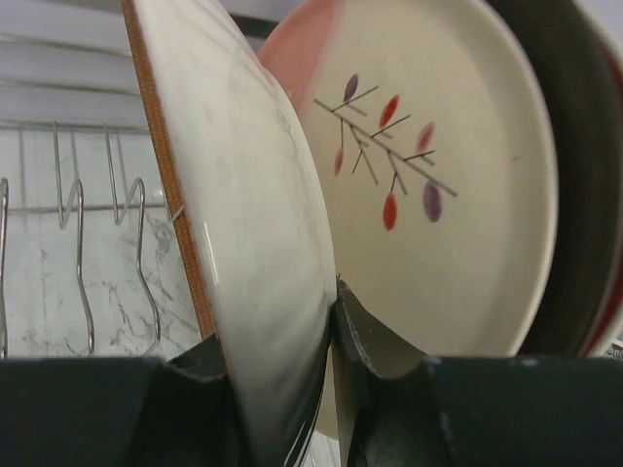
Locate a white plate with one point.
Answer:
(254, 224)

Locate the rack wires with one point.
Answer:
(79,234)

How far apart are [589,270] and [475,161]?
4.9cm

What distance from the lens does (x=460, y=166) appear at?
13.2 centimetres

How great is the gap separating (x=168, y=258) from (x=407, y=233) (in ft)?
0.587

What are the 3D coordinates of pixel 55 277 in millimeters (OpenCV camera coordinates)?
(-155, 26, 229)

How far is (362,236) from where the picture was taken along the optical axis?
16.7cm

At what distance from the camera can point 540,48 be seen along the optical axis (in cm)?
11.7

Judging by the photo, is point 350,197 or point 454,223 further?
point 350,197

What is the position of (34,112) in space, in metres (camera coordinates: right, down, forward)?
(-0.182, -0.081, 0.249)

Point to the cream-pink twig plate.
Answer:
(448,224)

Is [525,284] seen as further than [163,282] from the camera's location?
No

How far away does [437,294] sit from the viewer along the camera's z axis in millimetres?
139

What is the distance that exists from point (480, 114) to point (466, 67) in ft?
0.058

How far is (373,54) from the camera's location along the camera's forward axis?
161 millimetres

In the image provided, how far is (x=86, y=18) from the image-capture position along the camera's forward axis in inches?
8.04

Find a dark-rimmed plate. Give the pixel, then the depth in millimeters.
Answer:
(584, 175), 113 millimeters

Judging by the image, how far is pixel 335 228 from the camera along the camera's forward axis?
0.179 m

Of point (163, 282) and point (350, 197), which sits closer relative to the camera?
point (350, 197)

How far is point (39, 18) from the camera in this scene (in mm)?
198

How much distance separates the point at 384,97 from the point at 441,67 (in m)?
0.026
